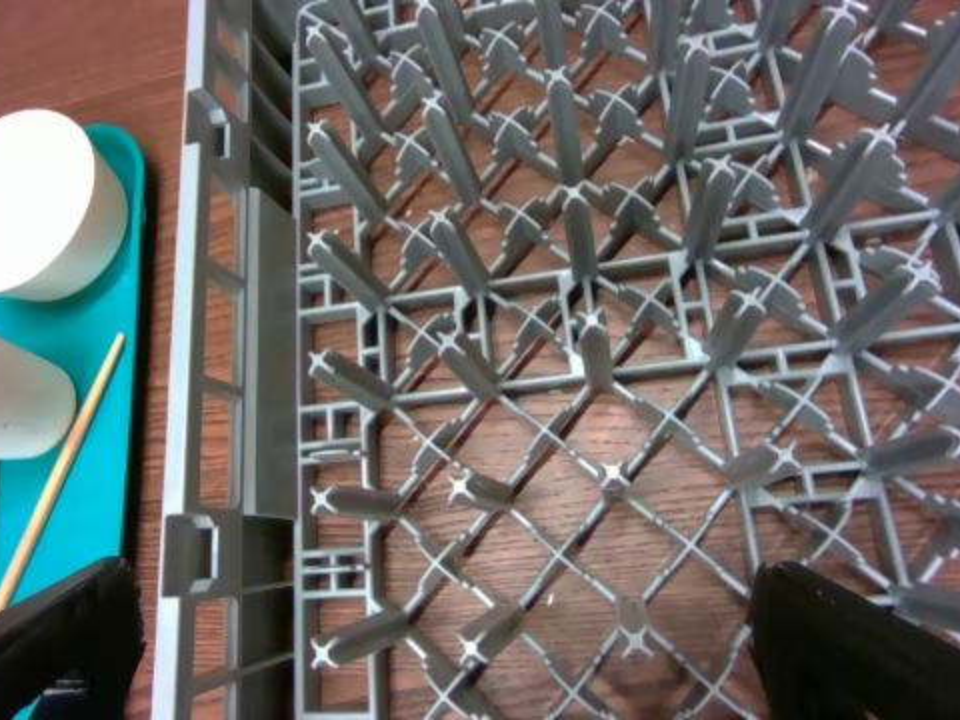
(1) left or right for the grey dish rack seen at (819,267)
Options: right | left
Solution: right
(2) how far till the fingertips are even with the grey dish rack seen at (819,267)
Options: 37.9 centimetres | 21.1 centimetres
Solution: 21.1 centimetres
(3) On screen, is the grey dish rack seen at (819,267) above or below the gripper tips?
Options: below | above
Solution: above
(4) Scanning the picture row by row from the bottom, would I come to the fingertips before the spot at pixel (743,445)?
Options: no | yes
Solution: yes
